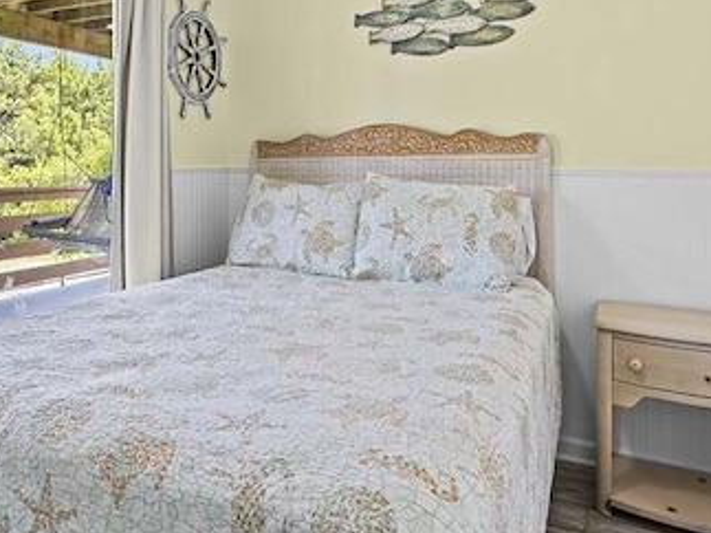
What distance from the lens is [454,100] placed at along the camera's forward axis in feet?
9.65

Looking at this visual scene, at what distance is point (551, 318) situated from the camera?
2.41 m

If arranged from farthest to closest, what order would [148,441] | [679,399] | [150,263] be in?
[150,263]
[679,399]
[148,441]

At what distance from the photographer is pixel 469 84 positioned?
2.90m

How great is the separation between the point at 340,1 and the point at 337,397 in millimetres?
2410

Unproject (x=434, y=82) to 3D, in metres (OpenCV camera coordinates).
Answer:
(0.37, -0.87, 2.97)

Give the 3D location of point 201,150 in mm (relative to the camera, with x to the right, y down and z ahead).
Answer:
(-819, -617, 3270)

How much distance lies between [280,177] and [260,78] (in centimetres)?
57

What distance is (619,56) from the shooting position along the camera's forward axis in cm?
263

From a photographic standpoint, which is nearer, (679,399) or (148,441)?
(148,441)

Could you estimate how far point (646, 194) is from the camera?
2668 mm

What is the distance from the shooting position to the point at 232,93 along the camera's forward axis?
3.44 m

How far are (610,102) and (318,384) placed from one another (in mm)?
1945

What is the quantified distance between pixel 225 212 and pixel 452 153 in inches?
51.4

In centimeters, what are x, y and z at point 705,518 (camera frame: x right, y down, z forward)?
(113, 80, 232)

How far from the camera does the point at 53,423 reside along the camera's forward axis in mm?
1182

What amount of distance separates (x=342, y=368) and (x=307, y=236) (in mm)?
1305

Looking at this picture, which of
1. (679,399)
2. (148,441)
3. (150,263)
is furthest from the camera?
(150,263)

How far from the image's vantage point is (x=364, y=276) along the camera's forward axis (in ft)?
8.58

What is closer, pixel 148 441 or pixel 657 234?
pixel 148 441

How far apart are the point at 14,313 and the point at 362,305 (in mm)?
1386

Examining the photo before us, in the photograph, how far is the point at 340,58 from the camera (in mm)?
3151

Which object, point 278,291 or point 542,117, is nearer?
point 278,291
